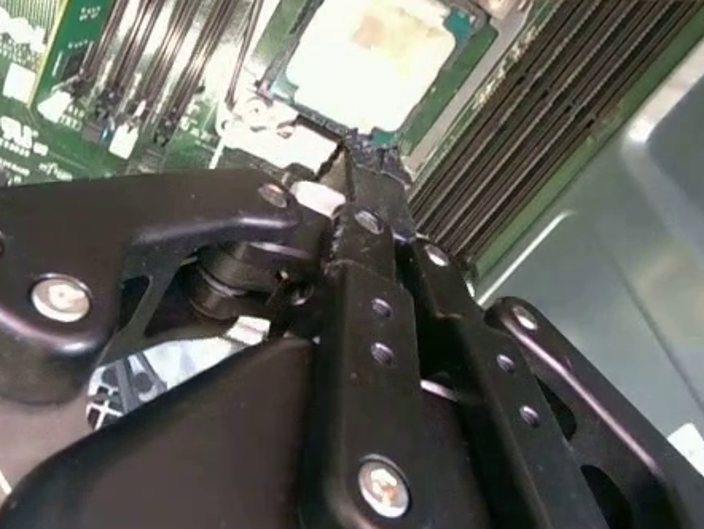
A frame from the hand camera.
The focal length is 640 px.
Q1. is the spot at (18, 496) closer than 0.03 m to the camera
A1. No

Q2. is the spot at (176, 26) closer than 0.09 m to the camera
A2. No

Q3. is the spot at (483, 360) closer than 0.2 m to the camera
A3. Yes

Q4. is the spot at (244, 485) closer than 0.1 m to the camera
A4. Yes

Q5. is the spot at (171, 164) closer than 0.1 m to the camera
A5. No

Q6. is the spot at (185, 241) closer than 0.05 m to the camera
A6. No

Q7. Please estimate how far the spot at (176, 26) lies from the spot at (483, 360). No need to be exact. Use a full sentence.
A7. A string stretched from the spot at (176, 26) to the spot at (483, 360) would measure 0.15 m.

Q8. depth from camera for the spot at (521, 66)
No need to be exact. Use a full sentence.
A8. The spot at (521, 66) is at a depth of 0.20 m.

